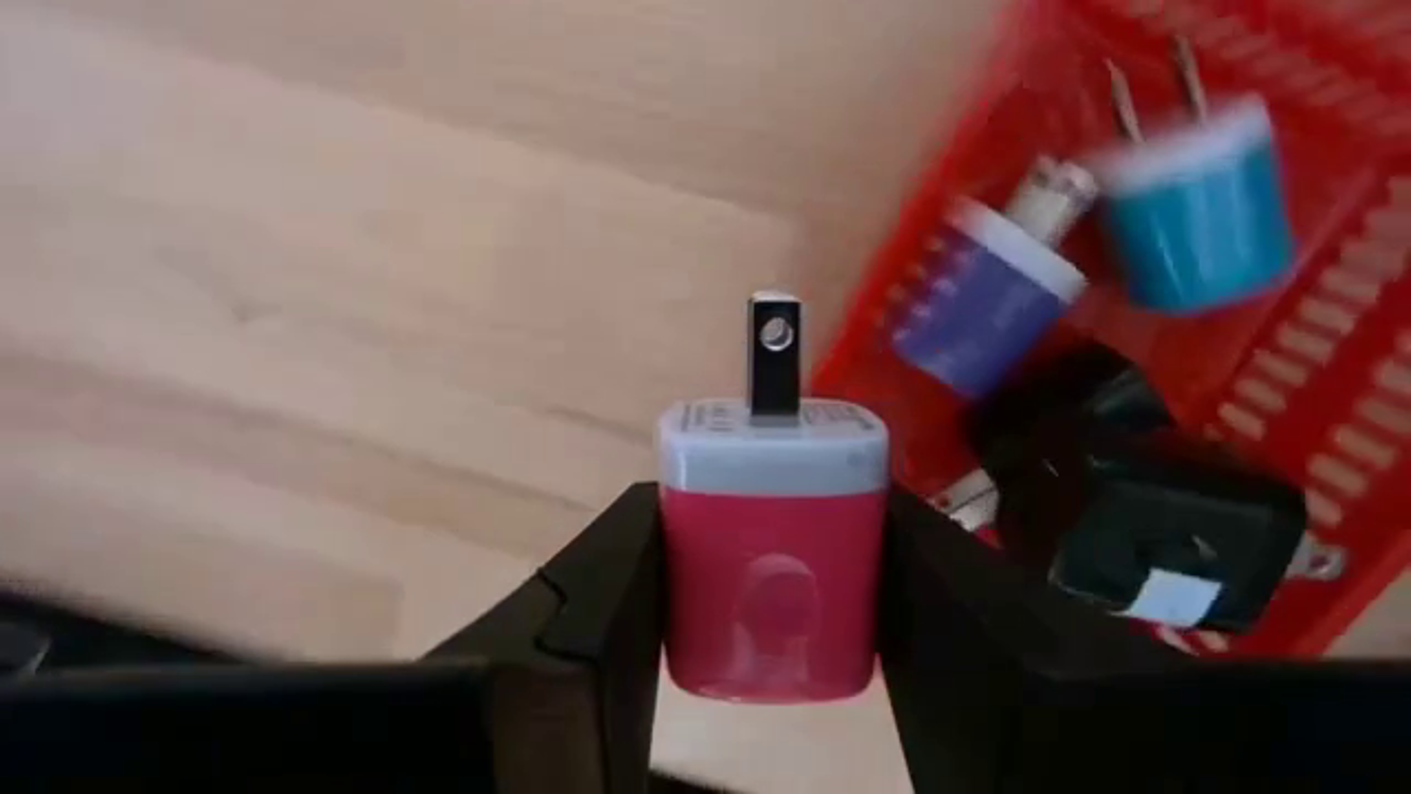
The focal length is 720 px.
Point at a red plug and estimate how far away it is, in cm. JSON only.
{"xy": [770, 550], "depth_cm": 8.4}
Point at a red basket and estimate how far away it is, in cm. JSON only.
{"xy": [1301, 420], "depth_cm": 17.1}
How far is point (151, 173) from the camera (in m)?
0.191
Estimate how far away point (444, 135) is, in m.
0.179
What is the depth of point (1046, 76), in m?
0.158
